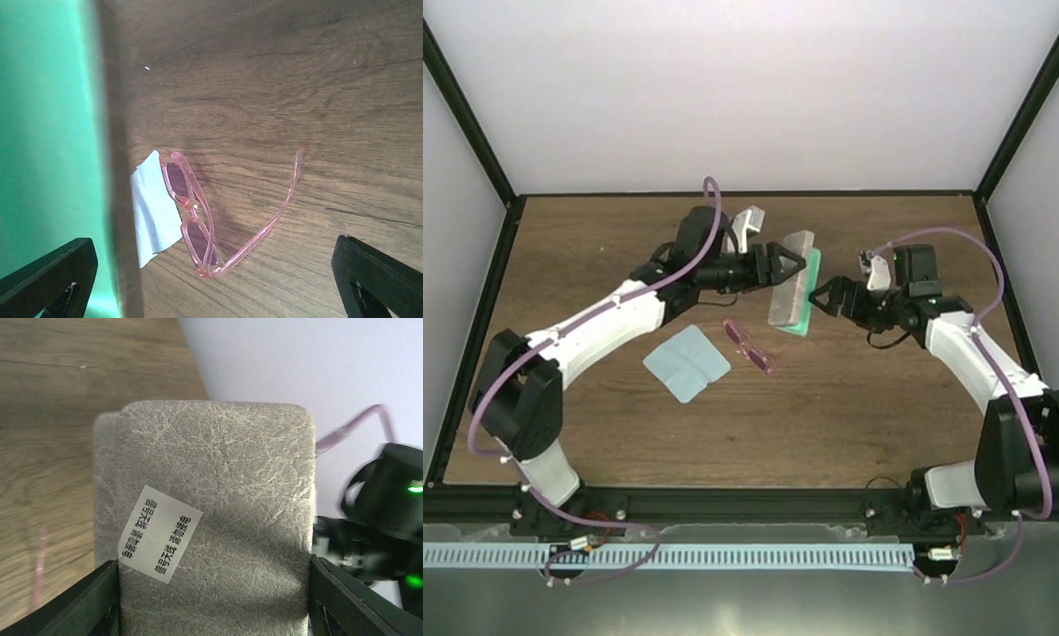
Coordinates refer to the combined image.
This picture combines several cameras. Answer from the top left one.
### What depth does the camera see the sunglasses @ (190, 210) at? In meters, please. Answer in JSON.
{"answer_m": 0.298}

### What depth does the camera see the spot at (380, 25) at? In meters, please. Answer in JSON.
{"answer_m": 0.192}

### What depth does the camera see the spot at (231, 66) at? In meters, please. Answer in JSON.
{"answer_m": 0.293}

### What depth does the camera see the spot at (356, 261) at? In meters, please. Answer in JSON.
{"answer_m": 0.084}

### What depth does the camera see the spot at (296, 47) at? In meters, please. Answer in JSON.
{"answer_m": 0.238}

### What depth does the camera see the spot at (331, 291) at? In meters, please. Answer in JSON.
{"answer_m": 0.198}

